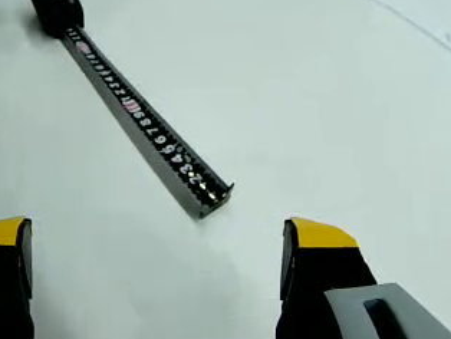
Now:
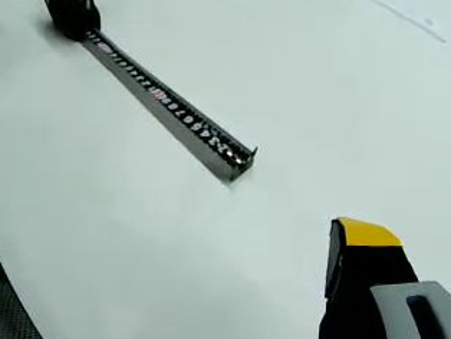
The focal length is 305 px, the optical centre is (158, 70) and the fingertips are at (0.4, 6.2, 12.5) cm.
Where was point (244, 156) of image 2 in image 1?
[220, 190]
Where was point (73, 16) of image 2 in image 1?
[55, 11]
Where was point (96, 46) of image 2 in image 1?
[75, 45]
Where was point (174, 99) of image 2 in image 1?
[148, 114]
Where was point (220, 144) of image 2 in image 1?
[193, 173]
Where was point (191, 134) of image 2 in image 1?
[161, 158]
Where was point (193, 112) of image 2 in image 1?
[167, 131]
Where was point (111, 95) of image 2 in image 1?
[85, 100]
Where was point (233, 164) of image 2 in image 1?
[204, 200]
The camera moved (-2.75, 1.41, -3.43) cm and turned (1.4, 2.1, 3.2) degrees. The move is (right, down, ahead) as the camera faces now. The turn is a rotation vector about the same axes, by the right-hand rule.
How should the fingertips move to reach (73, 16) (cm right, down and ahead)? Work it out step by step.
In image 1: (55, 11)
Lens distortion: too large to triangulate
Depth: about 34.0 cm
Right of the camera: about -9.8 cm
Down from the camera: about -6.3 cm
Offset = (right, down, depth) - fingertips = (-9.8, -6.3, 34.0) - (0.4, 6.2, 12.5) = (-10.2, -12.5, 21.5) cm
Between the fingers? no
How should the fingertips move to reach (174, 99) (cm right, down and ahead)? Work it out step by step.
In image 1: (148, 114)
Lens distortion: small
Without the rotation = (148, 114) rotated by (-1.4, -2.1, -3.2) degrees = (139, 123)
Disparity in x = 139 - 174 = -35 px
Pixels from centre = 139 - 158 = -19 px
Depth = (focal length * move right - pixels from centre * move ahead) / disparity = (305 * (-2.75) - (-19) * (-3.43)) / (-35) = (-838.75 - 65.17) / (-35) = -903.92 / (-35) = 25.8 cm
Right of the camera = (x - centre x) * depth / focal length = (174 - 158) * 25.8 / 305 = 1.4 cm
Down from the camera = (y - centre y) * depth / focal length = (99 - 70) * 25.8 / 305 = 2.5 cm
Offset = (right, down, depth) - fingertips = (1.4, 2.5, 25.8) - (0.4, 6.2, 12.5) = (1.0, -3.7, 13.3) cm
Between the fingers? no
